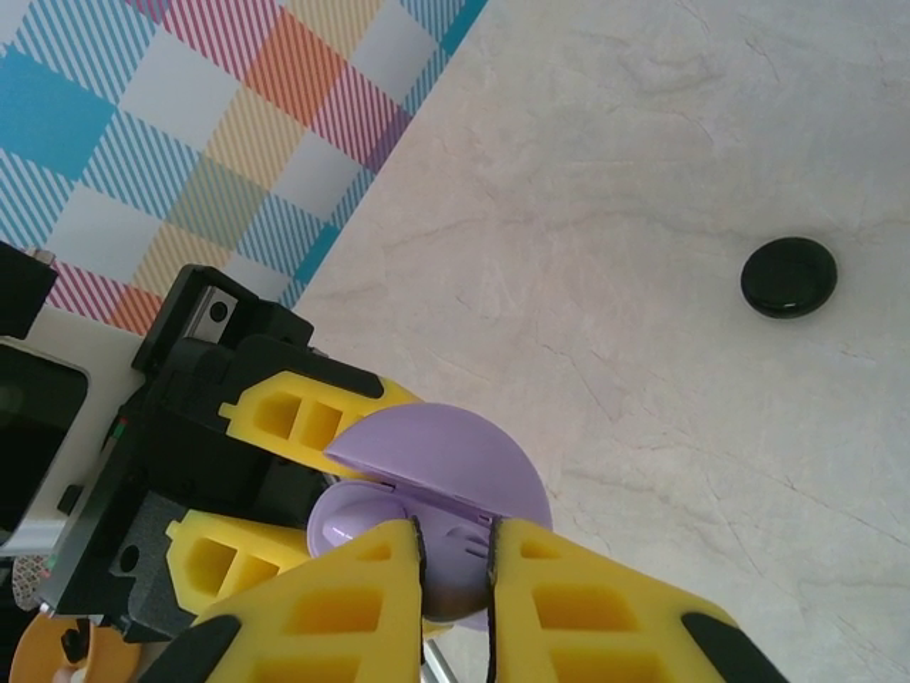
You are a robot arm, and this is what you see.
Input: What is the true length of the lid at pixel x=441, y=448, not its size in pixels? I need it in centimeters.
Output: Roughly 3.8 cm.
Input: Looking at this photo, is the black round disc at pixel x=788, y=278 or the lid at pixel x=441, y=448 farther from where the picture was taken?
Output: The black round disc.
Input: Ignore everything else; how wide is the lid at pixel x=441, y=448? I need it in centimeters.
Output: Roughly 1.7 cm.
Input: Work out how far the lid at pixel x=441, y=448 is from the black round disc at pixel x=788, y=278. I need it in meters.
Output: Roughly 0.299 m.
